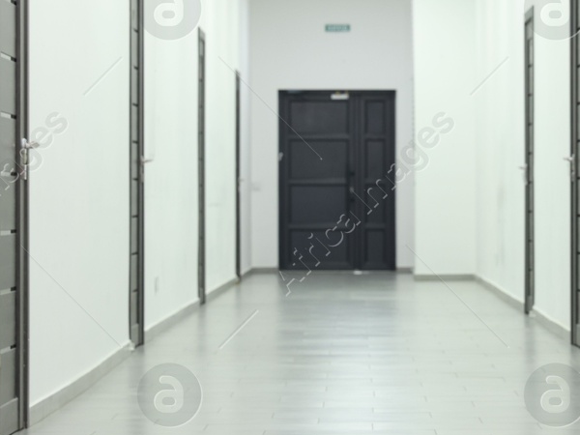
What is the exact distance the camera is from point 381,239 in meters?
15.7

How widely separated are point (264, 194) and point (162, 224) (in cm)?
680

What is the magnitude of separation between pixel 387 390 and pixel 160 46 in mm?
3746

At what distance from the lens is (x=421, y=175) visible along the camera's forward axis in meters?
14.0

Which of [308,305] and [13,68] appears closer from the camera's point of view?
[13,68]

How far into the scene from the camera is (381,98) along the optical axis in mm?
15397

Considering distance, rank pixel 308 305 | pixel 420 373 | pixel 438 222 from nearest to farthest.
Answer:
1. pixel 420 373
2. pixel 308 305
3. pixel 438 222

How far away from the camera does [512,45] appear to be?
10316 millimetres

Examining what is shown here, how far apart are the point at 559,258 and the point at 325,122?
7609mm

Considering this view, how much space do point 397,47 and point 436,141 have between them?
189 cm

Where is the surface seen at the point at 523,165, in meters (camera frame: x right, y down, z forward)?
(2.08, -0.46, 9.79)

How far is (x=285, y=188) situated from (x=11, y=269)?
1066 cm

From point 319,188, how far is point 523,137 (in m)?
5.92

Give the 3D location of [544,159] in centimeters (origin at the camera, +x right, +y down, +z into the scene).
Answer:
(203, -47, 877)

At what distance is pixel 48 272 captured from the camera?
5.37 metres

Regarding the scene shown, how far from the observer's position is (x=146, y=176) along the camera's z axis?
25.9 ft

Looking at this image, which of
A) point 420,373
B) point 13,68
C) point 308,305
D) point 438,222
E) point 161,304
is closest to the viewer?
point 13,68

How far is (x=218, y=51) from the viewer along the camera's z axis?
1185 centimetres

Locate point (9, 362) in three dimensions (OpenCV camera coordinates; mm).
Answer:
(-1193, 616, 4861)

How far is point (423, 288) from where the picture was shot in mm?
12805

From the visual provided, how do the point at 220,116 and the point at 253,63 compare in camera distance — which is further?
the point at 253,63

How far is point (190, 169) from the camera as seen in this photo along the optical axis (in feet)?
33.2
